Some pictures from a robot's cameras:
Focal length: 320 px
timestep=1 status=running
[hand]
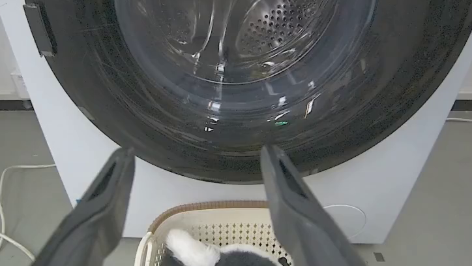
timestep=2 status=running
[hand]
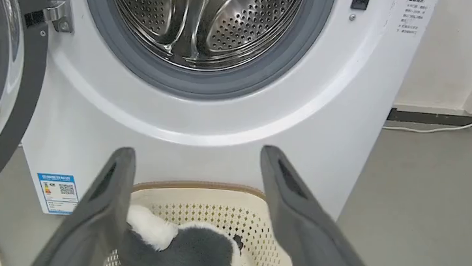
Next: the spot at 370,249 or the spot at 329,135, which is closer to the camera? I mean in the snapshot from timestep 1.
The spot at 329,135.
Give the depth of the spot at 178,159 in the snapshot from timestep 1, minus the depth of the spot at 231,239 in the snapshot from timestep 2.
-7.2 centimetres.
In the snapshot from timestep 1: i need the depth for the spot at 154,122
43.2 centimetres.
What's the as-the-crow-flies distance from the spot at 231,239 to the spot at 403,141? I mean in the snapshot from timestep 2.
80.3 centimetres.
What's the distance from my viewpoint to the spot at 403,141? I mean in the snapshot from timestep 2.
108.1 centimetres.
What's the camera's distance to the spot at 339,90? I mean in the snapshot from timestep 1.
41.5 centimetres.
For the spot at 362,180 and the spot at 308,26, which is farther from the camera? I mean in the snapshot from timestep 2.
The spot at 362,180.
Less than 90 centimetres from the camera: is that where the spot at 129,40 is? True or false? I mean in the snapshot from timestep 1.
True.
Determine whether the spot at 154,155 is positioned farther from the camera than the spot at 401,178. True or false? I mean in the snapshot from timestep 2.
False.
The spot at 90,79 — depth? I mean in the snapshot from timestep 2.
47.9 centimetres.
